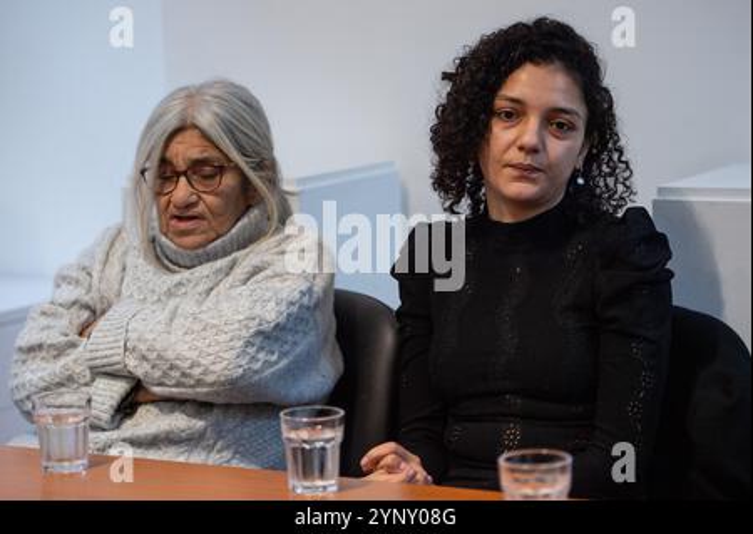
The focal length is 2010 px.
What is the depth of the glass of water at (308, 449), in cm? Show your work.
Endpoints: (312, 405), (312, 494)
Real size ≈ 9.9 cm
Size in the image = 494 - 405 = 89 px
Distance from the camera = focal length * real size / size in the image = 2010 * 9.9 / 89 = 223.6 cm
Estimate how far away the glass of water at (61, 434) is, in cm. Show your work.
Endpoints: (58, 396), (58, 473)
Real size ≈ 8.9 cm
Size in the image = 473 - 396 = 77 px
Distance from the camera = focal length * real size / size in the image = 2010 * 8.9 / 77 = 232.3 cm
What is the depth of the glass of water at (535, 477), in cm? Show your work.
Endpoints: (498, 474), (572, 474)
Real size ≈ 7.6 cm
Size in the image = 572 - 498 = 74 px
Distance from the camera = focal length * real size / size in the image = 2010 * 7.6 / 74 = 206.4 cm
